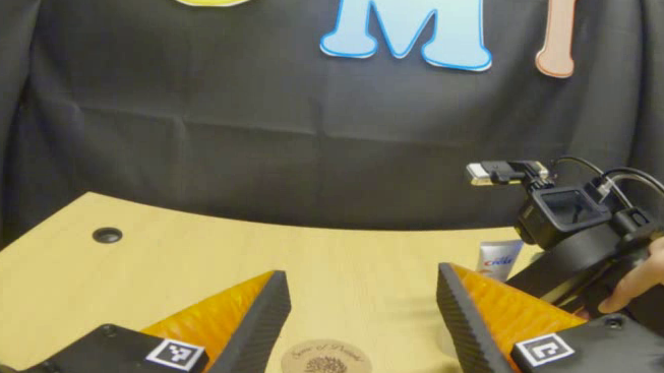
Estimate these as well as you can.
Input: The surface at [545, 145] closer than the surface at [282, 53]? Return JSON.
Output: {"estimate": false}
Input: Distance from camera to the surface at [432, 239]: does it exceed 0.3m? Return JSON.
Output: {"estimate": true}
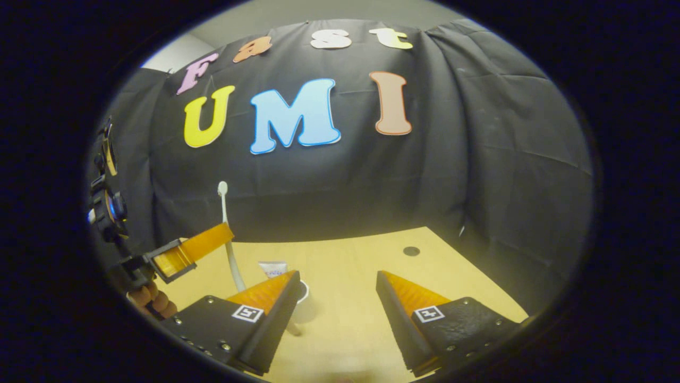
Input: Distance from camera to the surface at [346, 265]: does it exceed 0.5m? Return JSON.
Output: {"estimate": false}
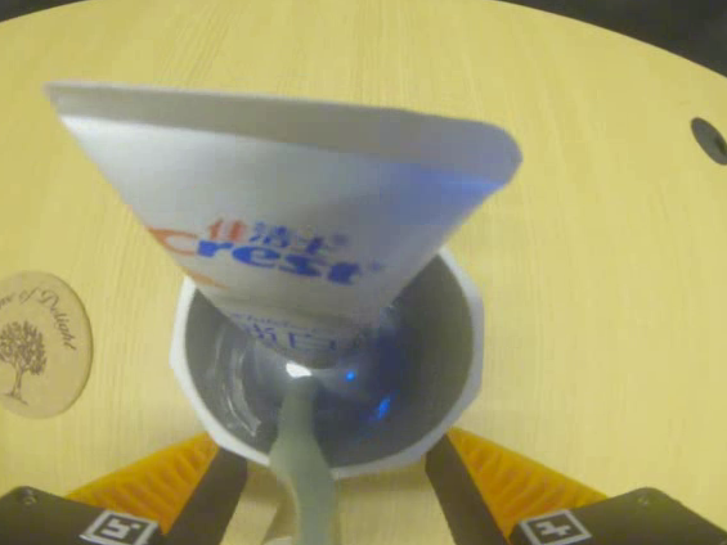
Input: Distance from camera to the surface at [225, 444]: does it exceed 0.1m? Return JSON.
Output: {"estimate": false}
